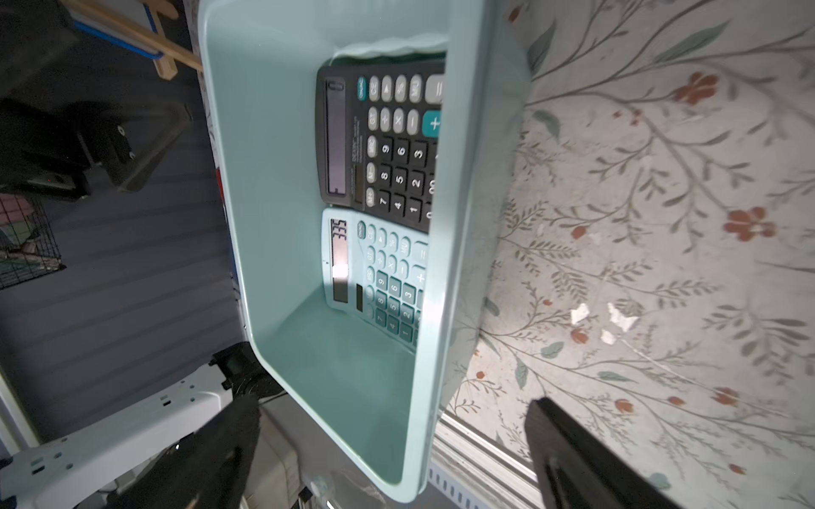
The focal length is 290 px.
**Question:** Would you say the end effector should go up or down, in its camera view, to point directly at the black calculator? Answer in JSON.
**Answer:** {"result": "up"}

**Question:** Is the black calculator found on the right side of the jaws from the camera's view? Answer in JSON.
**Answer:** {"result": false}

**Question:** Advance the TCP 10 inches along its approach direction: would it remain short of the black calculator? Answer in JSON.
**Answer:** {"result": false}

